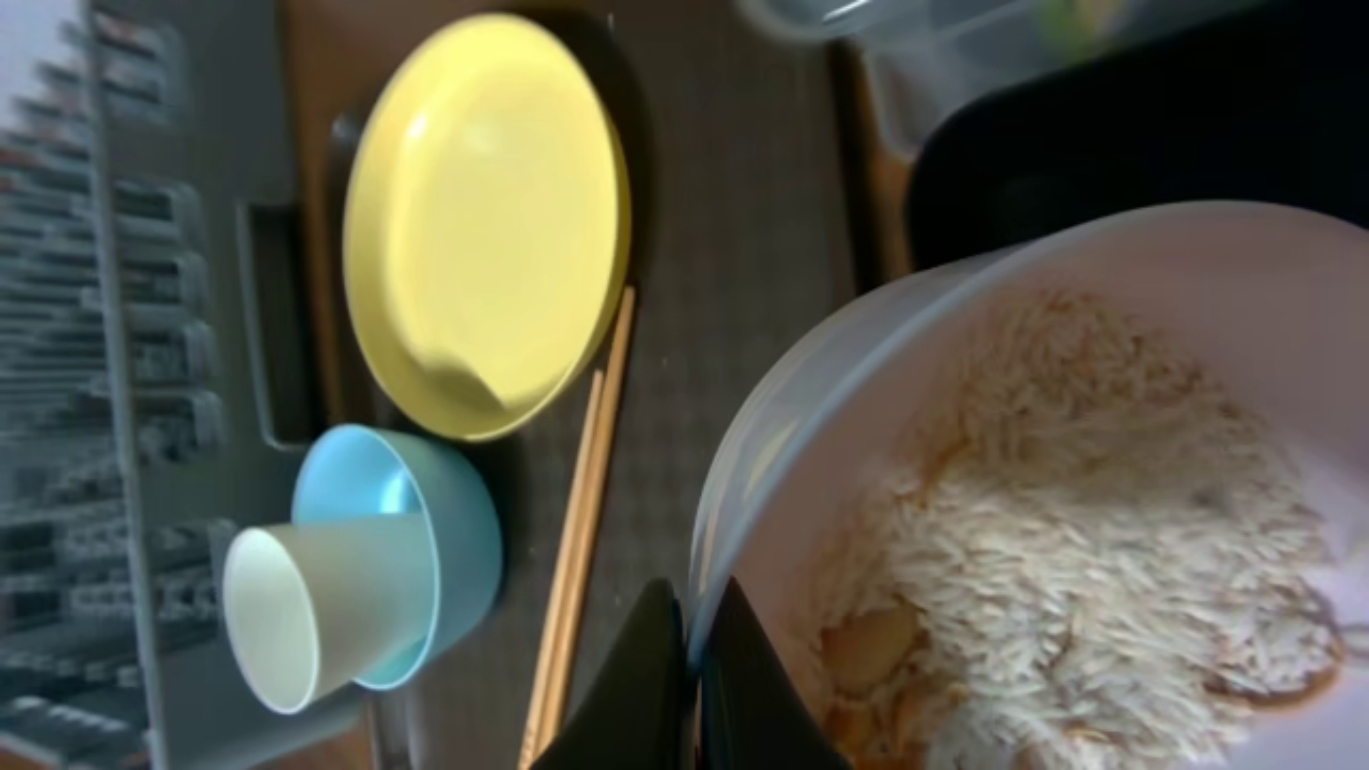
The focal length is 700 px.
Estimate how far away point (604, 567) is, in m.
0.29
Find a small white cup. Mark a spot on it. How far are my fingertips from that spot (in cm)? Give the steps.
Where the fingertips would meet: at (676, 636), depth ≈ 9.5 cm
Small white cup: at (330, 584), depth ≈ 27.6 cm
Forward = object depth - fingertip depth = 27.6 - 9.5 = 18.1 cm
Right of the fingertips ≈ -13.9 cm
Down from the fingertips ≈ 4.6 cm
Total distance = sqrt(forward^2 + right^2 + down^2) = sqrt(18.1^2 + (-13.9)^2 + 4.6^2) = 23.3 cm
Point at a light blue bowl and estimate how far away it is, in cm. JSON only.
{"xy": [377, 471], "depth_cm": 35.2}
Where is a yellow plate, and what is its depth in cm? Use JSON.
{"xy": [486, 191], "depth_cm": 31.5}
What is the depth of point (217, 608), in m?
0.36
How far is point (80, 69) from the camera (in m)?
0.36
